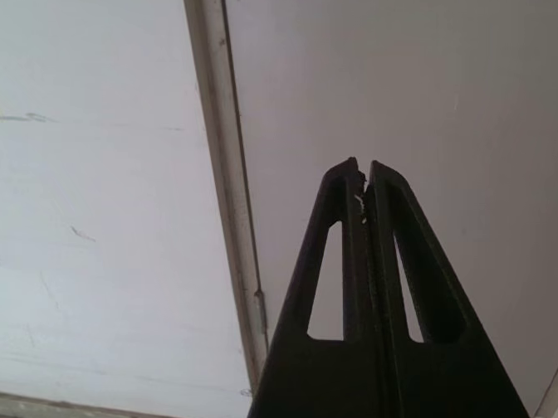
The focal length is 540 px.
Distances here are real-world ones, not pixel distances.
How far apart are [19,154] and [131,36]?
0.258 m

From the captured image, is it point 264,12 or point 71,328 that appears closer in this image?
point 264,12

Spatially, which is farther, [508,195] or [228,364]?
[228,364]

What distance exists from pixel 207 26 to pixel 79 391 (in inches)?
33.72

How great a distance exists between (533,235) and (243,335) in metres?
0.486

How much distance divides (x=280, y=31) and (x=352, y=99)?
112mm

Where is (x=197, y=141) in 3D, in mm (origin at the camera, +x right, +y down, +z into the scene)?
(-99, -83, 667)

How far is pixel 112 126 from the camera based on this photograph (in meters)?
0.676

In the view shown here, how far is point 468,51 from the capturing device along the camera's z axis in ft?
1.831

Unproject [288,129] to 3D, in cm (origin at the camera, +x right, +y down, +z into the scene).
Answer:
(1.3, -9.9, 67.0)

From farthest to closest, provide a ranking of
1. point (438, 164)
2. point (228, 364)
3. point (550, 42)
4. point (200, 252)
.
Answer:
point (228, 364)
point (200, 252)
point (438, 164)
point (550, 42)

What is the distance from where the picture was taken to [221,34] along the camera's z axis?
607 mm

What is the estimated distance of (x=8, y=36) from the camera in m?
0.623

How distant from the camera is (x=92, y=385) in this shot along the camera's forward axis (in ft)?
3.637

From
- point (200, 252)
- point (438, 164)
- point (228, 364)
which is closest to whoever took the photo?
point (438, 164)

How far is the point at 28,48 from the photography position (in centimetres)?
62.8

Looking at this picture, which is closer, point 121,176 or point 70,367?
point 121,176

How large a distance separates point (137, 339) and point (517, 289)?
0.639 metres

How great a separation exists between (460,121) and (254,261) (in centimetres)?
37.8

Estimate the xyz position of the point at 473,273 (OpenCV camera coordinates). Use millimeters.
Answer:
(279, 92, 758)

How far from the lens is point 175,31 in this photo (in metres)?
0.579

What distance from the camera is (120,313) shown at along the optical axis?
0.926 m

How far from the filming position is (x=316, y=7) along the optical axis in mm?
565
